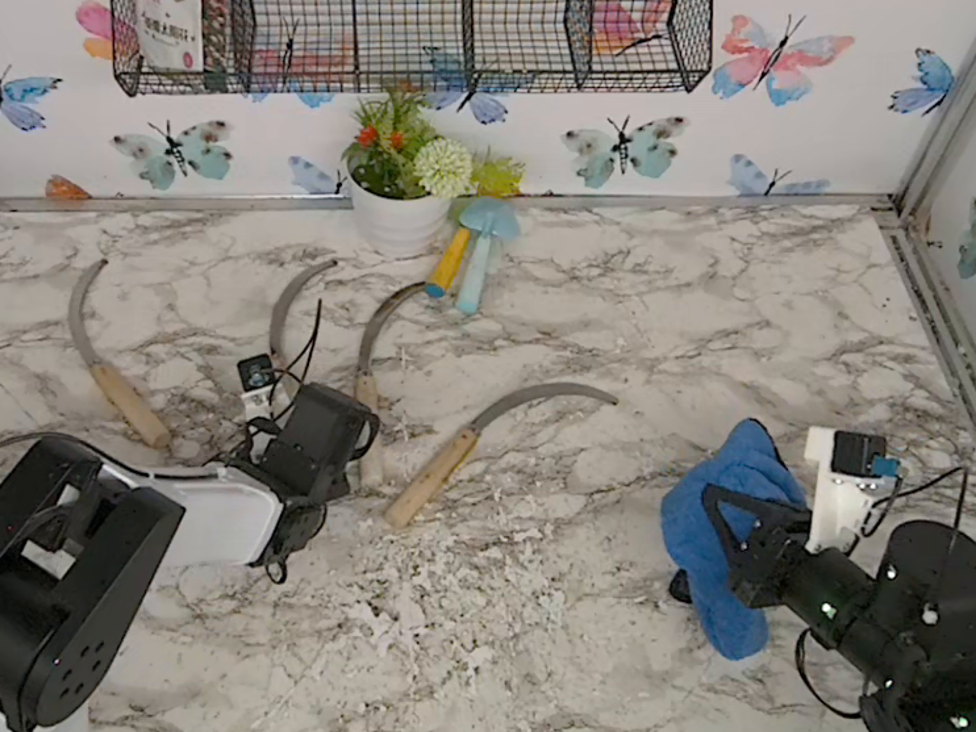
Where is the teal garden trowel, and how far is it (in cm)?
(489, 216), 119.1 cm
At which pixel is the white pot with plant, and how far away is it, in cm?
(405, 179), 107.5 cm
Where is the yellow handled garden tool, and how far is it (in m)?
(450, 259), 1.152 m
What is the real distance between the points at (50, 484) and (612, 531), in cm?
59.2
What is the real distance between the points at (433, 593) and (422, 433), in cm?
17.4
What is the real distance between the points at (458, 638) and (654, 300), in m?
0.46
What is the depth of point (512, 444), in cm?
101.6
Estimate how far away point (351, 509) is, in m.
0.97
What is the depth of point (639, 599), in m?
0.91
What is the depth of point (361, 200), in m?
1.11
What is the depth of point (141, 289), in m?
1.15
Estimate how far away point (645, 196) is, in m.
1.26
